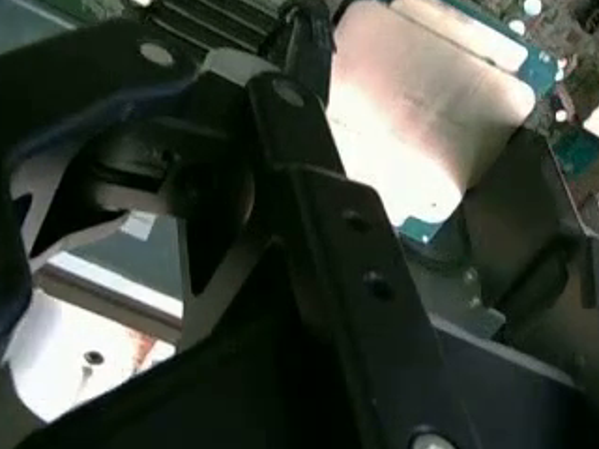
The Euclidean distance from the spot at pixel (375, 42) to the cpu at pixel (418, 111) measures 0.7 inches.
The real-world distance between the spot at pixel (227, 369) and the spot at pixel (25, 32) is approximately 11.4 inches.
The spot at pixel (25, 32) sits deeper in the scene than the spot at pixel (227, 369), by 9.8 inches.
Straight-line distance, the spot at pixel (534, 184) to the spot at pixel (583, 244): 0.9 inches.
